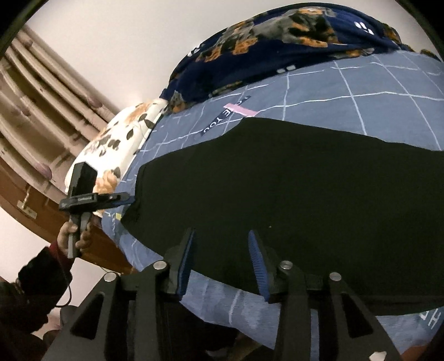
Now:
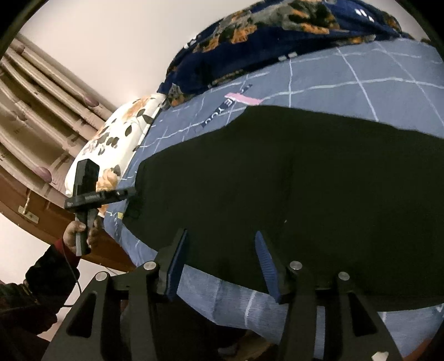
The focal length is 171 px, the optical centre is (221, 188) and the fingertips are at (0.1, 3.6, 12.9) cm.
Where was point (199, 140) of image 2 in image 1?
[197, 147]
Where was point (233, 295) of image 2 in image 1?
[220, 292]
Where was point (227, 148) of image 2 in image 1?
[222, 157]
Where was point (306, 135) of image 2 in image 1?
[296, 148]
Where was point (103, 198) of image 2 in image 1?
[95, 201]
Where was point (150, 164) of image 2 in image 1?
[150, 168]
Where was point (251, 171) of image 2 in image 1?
[244, 179]
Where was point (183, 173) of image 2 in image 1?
[181, 178]
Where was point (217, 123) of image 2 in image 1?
[215, 133]
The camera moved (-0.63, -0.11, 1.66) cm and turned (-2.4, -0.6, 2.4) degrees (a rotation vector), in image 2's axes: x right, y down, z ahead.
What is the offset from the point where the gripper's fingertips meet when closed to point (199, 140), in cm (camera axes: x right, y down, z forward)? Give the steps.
Same point in image 1: (197, 147)
Lens distortion: small
Without the rotation = (197, 147) rotated by (2.4, 0.6, -2.4) degrees = (197, 140)
Parallax in x = 197 - 199 = -2 px, too small to triangulate
Depth: about 27.9 cm
Right of the camera: about -3.6 cm
Down from the camera: about -8.2 cm
From the fingertips = (right, down, depth) - fingertips = (-3.6, -8.2, 27.9) - (0.1, 3.6, 12.9) = (-3.7, -11.8, 15.0) cm
Would closing now pinch that exact spot? no
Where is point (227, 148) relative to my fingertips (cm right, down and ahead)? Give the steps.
Same point in image 1: (222, 157)
Lens distortion: small
Without the rotation = (222, 157) rotated by (2.4, 0.6, -2.4) degrees = (222, 149)
Parallax in x = 222 - 227 = -5 px, too small to triangulate
Depth: about 23.3 cm
Right of the camera: about 0.8 cm
Down from the camera: about -5.6 cm
From the fingertips = (right, down, depth) - fingertips = (0.8, -5.6, 23.3) - (0.1, 3.6, 12.9) = (0.7, -9.2, 10.4) cm
Would closing now pinch that exact spot? no
